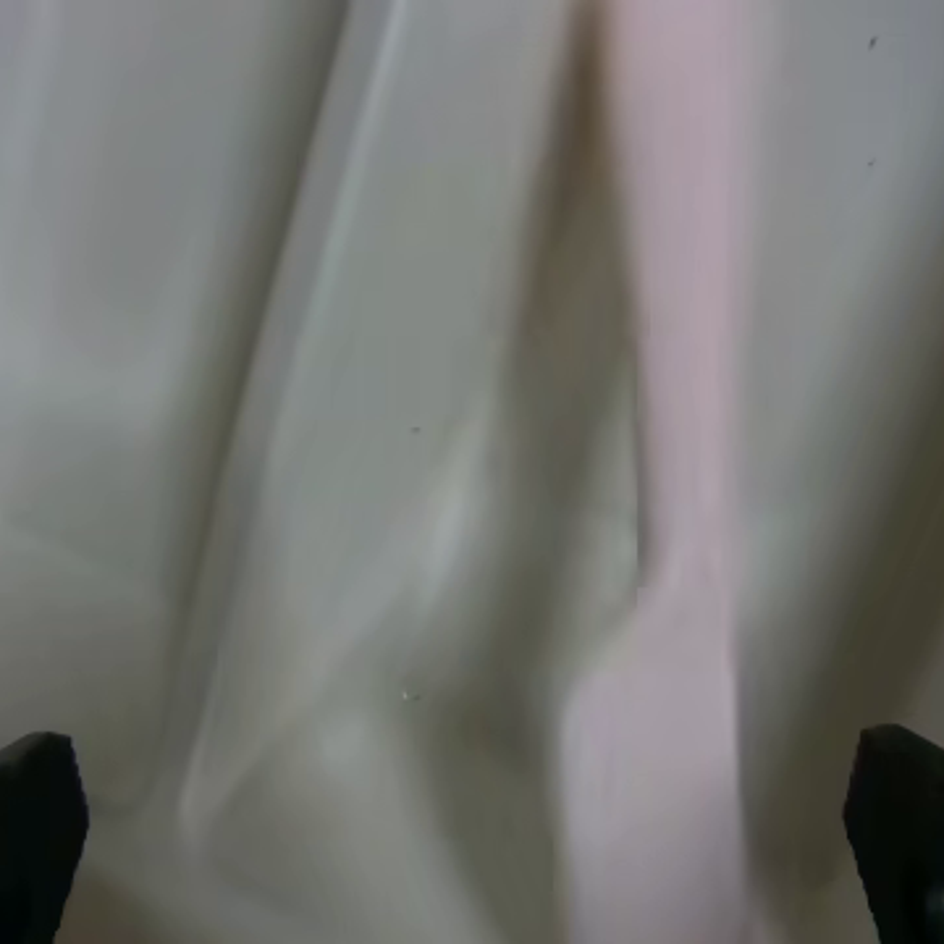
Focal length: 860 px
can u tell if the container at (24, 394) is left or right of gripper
Left

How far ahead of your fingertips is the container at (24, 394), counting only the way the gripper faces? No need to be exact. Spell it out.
Nine centimetres

